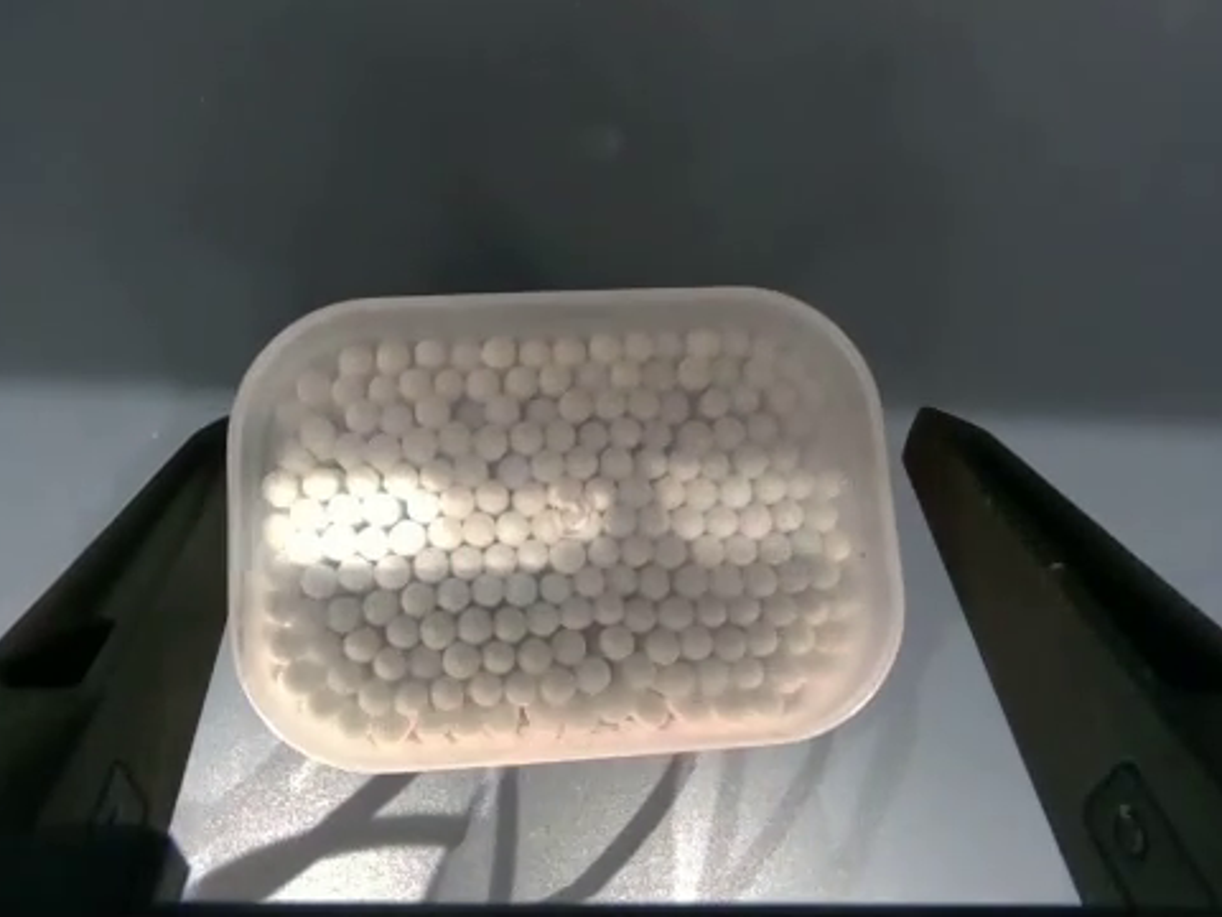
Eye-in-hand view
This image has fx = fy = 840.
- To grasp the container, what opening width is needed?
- 6.0 cm
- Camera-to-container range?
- 10.7 cm
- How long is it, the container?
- 8.7 cm
